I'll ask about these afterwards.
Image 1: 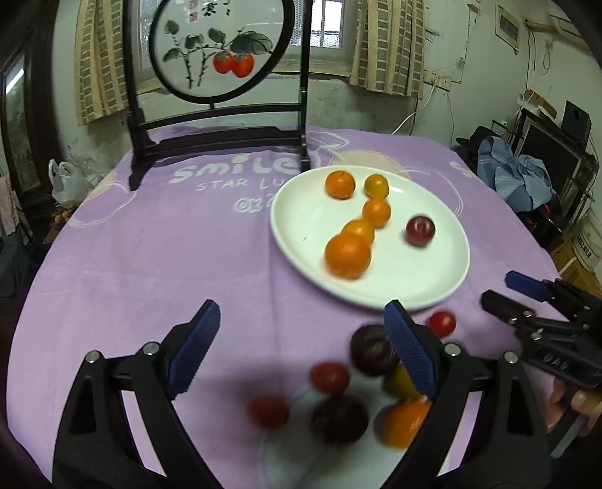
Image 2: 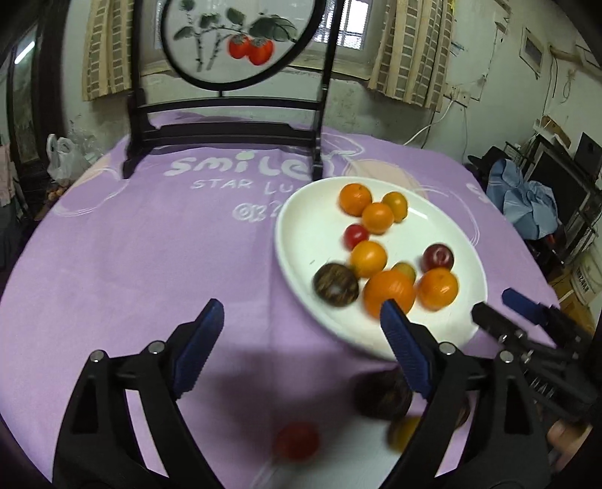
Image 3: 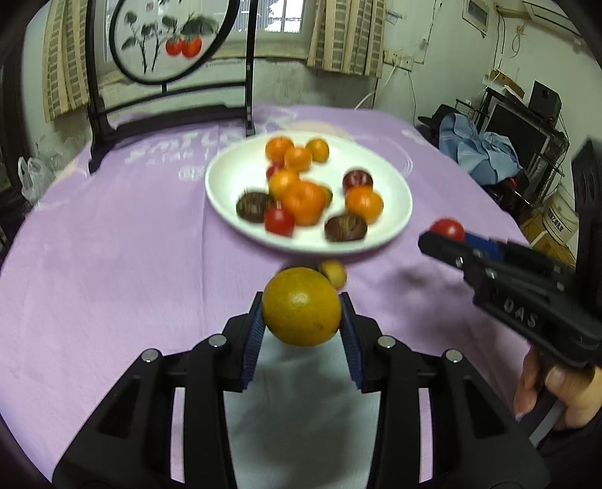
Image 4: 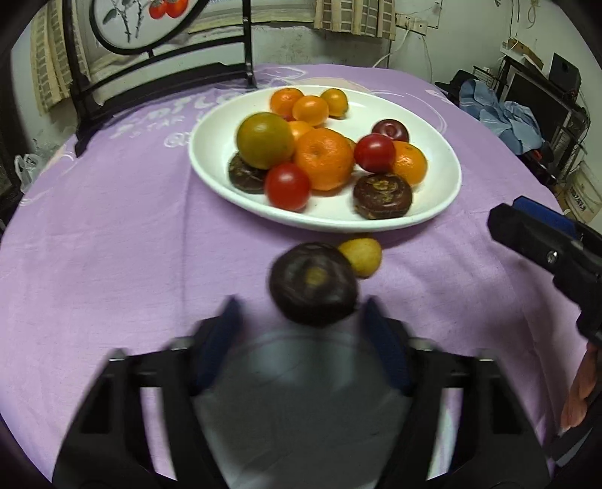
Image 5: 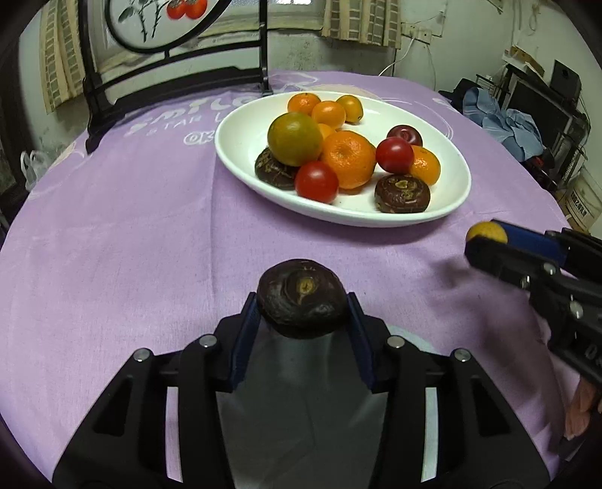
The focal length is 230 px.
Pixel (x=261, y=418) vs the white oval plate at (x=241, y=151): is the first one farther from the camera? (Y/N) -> N
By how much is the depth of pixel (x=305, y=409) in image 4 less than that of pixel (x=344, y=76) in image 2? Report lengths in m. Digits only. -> 0.693
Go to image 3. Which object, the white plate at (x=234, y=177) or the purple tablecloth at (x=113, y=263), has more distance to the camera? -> white plate
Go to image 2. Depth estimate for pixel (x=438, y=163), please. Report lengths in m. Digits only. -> 0.472
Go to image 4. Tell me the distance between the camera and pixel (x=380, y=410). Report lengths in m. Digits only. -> 0.091
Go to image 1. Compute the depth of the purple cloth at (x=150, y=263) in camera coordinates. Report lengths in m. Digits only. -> 0.231
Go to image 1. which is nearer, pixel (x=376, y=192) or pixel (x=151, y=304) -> pixel (x=151, y=304)
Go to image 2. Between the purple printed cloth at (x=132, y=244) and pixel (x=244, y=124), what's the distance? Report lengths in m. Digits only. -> 0.270
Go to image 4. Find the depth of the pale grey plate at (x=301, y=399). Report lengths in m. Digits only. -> 0.096
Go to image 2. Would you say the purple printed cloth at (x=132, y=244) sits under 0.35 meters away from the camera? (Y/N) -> Y
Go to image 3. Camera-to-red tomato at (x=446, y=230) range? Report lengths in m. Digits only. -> 0.141
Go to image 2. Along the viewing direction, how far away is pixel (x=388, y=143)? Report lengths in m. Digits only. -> 0.487
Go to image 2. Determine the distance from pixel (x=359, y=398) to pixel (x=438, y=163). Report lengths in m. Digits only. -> 0.542
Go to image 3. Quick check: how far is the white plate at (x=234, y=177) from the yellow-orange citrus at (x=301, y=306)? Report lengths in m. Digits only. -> 0.238
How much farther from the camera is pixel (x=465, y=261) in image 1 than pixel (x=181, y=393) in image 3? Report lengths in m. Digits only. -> 0.102
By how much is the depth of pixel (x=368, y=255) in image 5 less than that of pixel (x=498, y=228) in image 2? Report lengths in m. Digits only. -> 0.180
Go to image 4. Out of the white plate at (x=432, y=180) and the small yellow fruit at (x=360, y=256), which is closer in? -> small yellow fruit
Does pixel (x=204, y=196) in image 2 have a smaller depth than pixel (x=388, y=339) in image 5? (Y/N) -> N
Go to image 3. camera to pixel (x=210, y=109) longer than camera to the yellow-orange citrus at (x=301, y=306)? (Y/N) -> Y
